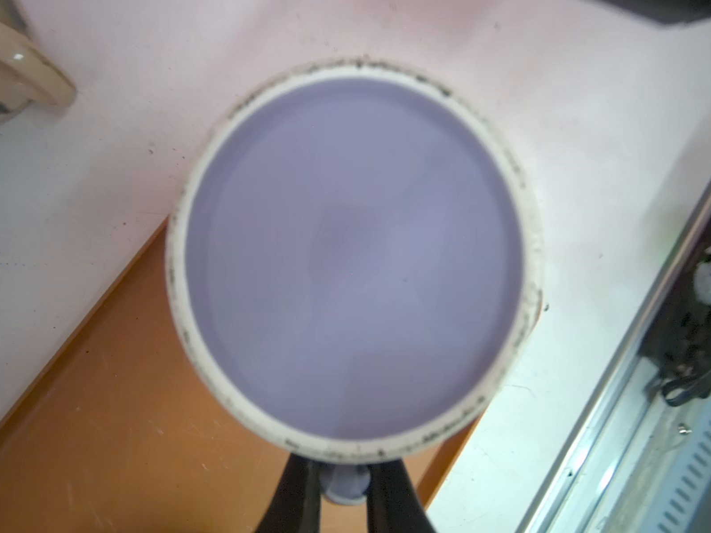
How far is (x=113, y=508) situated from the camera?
0.20 meters

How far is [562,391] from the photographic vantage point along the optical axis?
0.27 m

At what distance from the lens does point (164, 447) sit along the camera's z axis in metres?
0.20

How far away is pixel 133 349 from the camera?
201 millimetres

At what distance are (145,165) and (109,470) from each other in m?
0.20

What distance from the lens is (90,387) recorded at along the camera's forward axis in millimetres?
195

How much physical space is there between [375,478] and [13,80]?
27.1cm

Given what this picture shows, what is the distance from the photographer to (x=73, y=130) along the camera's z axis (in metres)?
0.20

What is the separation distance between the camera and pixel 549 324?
10.50 inches

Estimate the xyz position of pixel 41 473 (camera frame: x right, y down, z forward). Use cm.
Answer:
(-20.8, 12.8, 18.8)

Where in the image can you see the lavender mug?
(350, 258)

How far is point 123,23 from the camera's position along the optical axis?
21.0 cm

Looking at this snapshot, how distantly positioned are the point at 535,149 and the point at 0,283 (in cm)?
42.1

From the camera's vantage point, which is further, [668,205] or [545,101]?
[668,205]

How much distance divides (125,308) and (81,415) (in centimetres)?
7.2

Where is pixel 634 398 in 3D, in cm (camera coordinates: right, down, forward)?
(24.6, 10.9, 27.9)

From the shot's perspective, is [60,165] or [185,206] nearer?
[185,206]
